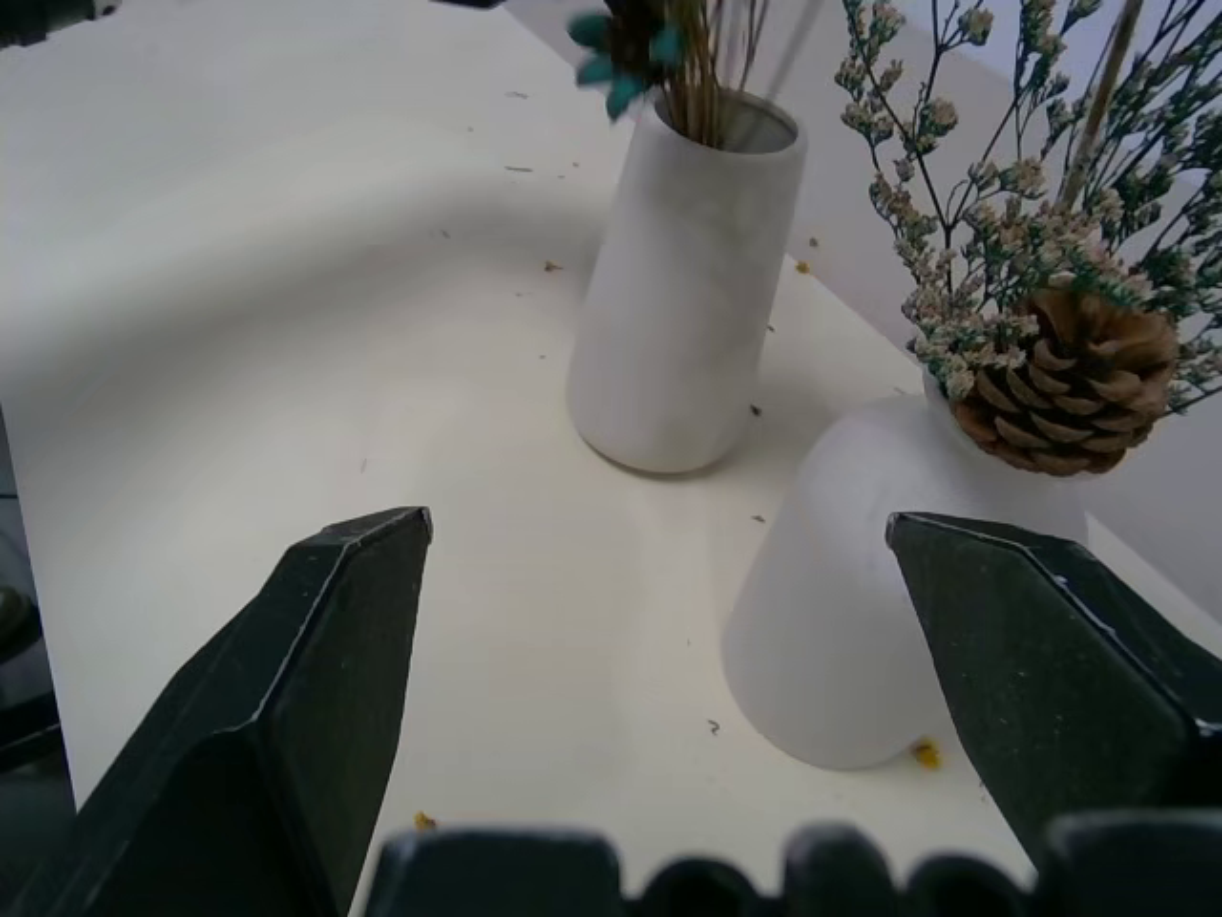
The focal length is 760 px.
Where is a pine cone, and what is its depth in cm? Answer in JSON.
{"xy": [1064, 379], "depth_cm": 14.3}
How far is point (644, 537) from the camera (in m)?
0.309
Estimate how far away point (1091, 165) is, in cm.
14.4
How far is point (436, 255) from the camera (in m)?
0.408
